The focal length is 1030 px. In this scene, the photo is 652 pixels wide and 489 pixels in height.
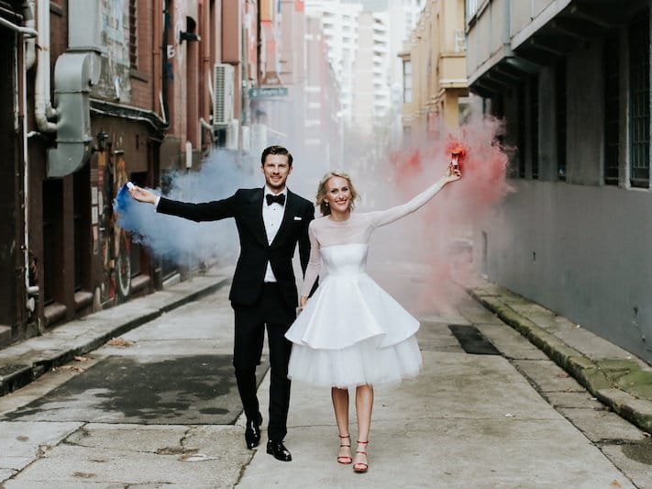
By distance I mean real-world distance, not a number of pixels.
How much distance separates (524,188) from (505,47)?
10.7 ft

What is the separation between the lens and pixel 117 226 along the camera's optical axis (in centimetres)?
1762

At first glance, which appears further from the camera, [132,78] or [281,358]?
[132,78]

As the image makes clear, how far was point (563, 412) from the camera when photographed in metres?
9.12

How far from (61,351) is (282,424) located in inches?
210

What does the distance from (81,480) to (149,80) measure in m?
14.4

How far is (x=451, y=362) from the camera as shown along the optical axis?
463 inches

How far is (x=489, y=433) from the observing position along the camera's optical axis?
7986 millimetres

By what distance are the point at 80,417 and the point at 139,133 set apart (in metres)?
11.2

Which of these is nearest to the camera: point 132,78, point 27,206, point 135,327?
point 27,206

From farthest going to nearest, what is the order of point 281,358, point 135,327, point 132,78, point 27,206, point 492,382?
point 132,78
point 135,327
point 27,206
point 492,382
point 281,358

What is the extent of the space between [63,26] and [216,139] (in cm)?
1460

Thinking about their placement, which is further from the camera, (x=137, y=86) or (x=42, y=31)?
(x=137, y=86)

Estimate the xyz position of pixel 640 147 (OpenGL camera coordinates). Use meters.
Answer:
(3.62, 1.12, -11.90)

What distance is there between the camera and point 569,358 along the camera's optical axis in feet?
37.7

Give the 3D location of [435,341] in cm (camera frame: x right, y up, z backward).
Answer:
(144, -128, -1361)

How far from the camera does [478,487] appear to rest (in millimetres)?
6401

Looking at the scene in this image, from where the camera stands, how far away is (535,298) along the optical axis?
17.9 m

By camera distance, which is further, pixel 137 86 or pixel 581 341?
pixel 137 86

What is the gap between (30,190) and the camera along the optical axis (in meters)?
13.0

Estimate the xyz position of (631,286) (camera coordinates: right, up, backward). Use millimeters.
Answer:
(3443, -476, -11661)

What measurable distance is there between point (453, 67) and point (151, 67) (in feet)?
50.5

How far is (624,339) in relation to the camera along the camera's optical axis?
38.9 ft
